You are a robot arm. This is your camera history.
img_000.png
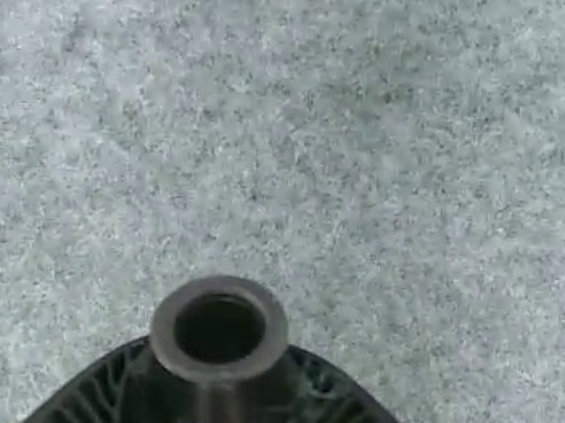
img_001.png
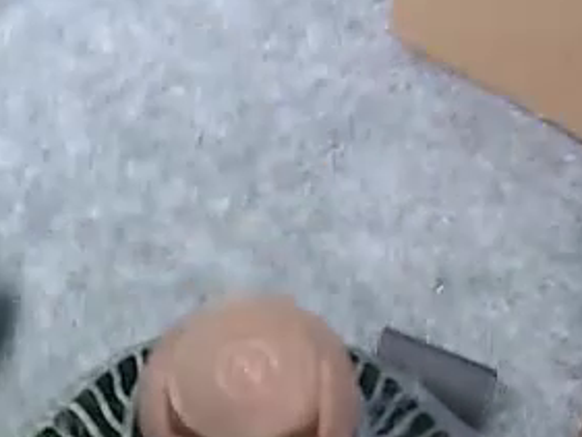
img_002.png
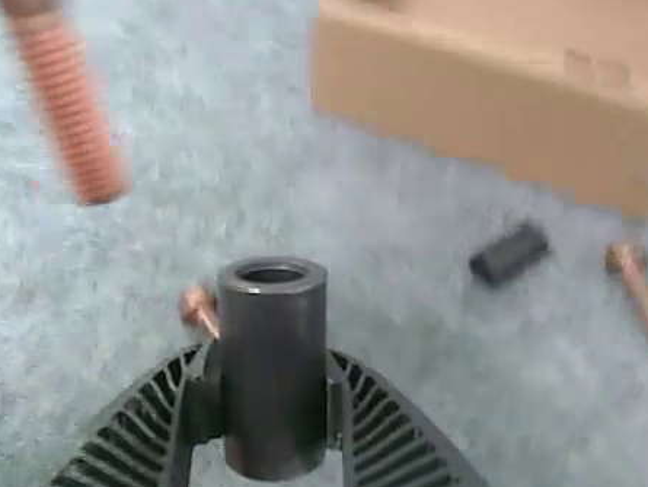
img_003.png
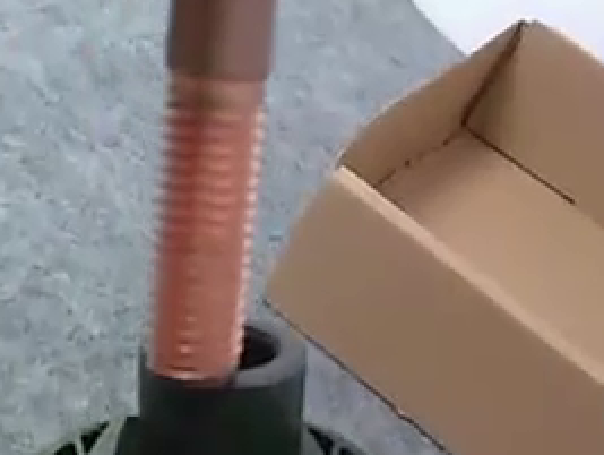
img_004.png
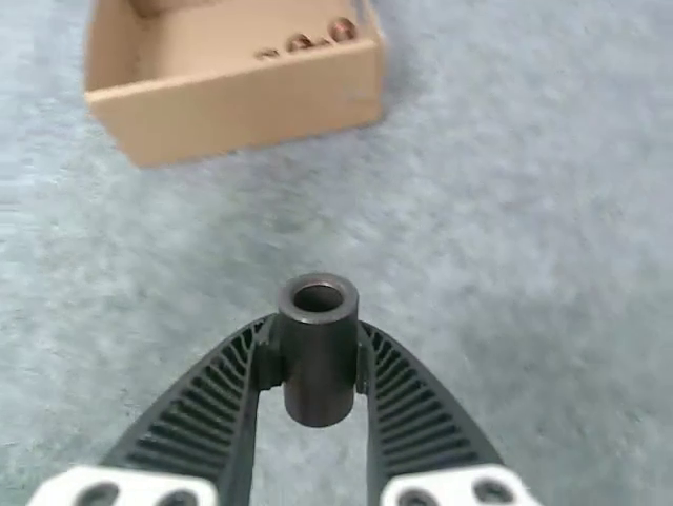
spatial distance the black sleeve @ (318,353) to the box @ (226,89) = 0.244 m.
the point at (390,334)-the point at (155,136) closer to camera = The point at (390,334).
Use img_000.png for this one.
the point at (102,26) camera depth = 0.251 m.
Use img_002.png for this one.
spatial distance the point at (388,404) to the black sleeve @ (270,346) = 0.023 m.
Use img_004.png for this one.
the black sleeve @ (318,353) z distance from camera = 0.116 m.
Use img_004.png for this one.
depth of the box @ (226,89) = 0.309 m.
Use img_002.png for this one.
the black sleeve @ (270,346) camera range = 0.116 m.
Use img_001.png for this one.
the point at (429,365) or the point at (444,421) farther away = The point at (429,365).
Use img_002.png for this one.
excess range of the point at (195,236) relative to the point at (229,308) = 0.198 m.
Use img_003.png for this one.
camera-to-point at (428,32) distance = 0.564 m.
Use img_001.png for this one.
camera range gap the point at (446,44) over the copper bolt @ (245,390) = 0.233 m.
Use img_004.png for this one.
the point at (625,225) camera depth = 0.298 m.
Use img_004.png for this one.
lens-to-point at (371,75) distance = 0.312 m.
